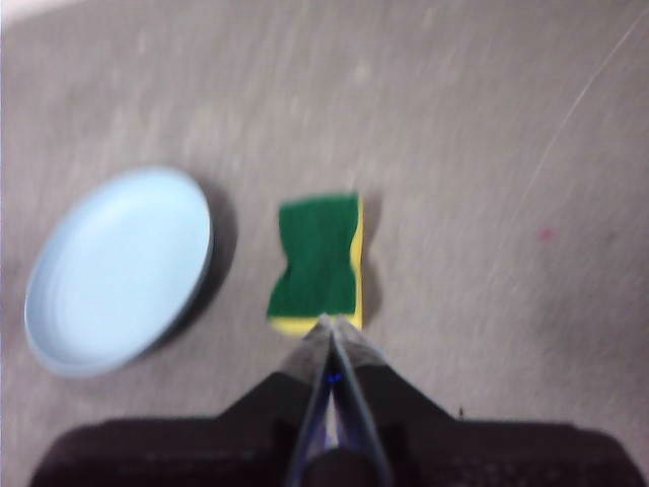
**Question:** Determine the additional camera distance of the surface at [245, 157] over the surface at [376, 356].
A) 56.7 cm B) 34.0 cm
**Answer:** B) 34.0 cm

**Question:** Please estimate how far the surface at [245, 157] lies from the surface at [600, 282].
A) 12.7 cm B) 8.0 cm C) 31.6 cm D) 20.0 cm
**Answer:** C) 31.6 cm

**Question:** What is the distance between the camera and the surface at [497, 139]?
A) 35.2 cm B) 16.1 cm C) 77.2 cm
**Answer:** A) 35.2 cm

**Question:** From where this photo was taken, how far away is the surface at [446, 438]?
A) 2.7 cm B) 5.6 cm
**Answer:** B) 5.6 cm

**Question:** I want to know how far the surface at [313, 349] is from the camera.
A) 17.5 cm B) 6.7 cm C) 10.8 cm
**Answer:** C) 10.8 cm

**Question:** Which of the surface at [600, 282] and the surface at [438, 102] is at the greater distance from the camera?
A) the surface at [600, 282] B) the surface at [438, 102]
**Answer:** B) the surface at [438, 102]

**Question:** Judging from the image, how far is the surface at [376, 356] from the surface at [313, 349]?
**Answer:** 1.5 cm

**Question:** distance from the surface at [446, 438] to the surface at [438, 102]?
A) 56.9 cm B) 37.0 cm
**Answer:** B) 37.0 cm

